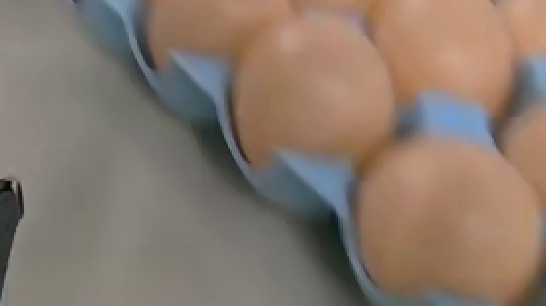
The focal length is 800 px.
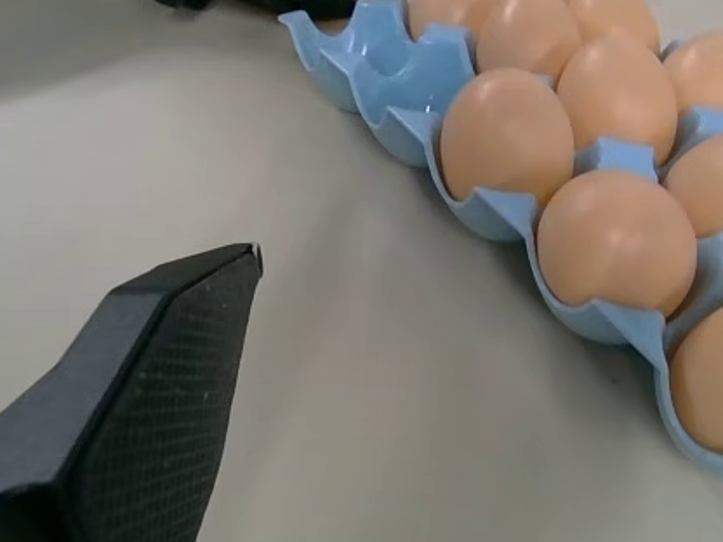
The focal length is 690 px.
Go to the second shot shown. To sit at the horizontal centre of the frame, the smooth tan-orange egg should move left.
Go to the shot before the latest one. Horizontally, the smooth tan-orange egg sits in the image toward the right.
